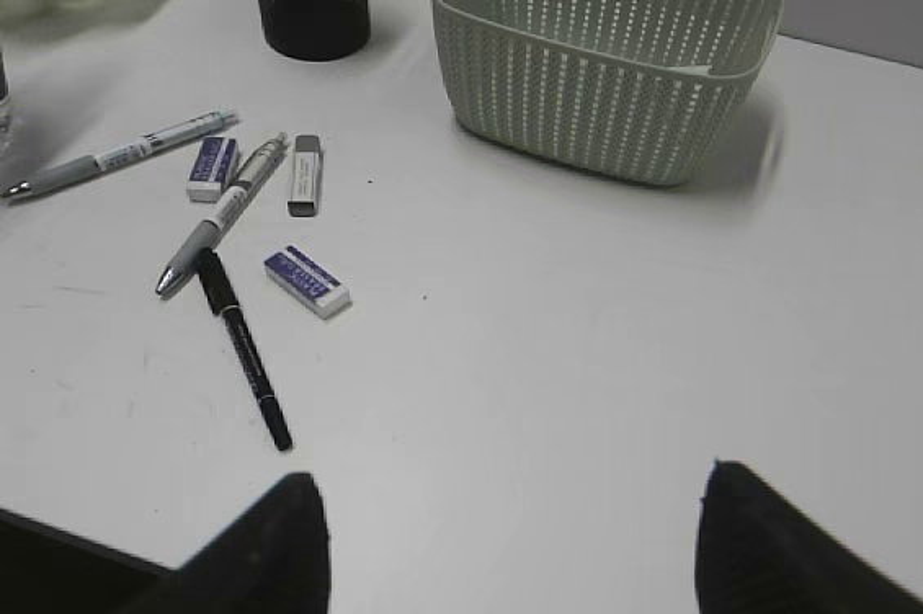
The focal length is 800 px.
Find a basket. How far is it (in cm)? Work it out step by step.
Pixel: (595, 74)
Opposite edges: (448, 93), (749, 93)
Apparent size = 749 - 448 = 301 px
Actual size ≈ 18.5 cm
Distance = focal length · actual size / apparent size = 800 · 18.5 / 301 = 49.2 cm
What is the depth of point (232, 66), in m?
0.559
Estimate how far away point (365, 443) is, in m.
0.381
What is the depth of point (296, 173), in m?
0.481
